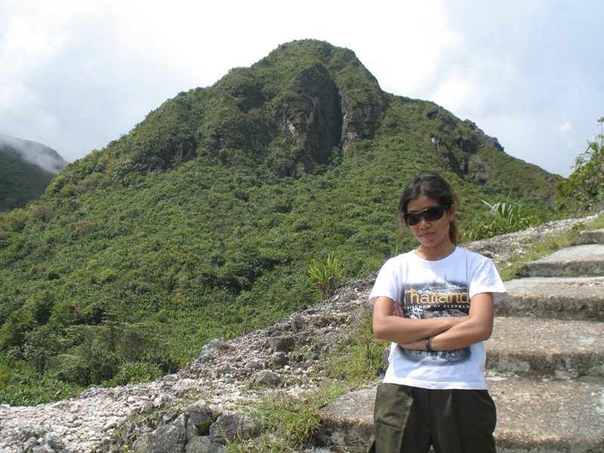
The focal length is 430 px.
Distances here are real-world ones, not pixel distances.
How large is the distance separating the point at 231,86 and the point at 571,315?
184ft

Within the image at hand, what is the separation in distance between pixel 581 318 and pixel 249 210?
3631 centimetres

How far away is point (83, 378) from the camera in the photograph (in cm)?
764

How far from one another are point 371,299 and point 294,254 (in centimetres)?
2769

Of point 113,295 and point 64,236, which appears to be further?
point 64,236

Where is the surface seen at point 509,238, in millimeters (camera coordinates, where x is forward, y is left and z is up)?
(6539, -3157, -190)

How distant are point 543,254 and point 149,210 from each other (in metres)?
35.4

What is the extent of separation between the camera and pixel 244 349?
179 inches

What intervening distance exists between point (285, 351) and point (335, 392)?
1.50m

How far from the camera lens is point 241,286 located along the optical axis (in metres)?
26.2

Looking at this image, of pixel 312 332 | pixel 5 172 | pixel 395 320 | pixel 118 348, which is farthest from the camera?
pixel 5 172

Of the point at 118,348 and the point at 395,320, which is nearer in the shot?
the point at 395,320

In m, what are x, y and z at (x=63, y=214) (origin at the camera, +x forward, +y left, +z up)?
(38.41, 21.38, 1.11)

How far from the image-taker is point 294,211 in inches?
1522

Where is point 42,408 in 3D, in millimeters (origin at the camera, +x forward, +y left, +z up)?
(3428, 2071, -1456)

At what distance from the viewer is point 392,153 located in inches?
1861

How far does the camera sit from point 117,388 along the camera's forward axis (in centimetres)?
400

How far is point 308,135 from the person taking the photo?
168 feet

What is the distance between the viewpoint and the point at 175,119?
47750mm

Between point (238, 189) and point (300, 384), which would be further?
point (238, 189)

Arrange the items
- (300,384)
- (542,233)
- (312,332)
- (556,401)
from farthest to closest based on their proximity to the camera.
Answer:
1. (542,233)
2. (312,332)
3. (300,384)
4. (556,401)

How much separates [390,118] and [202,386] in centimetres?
5477

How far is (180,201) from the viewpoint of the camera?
38.1 metres
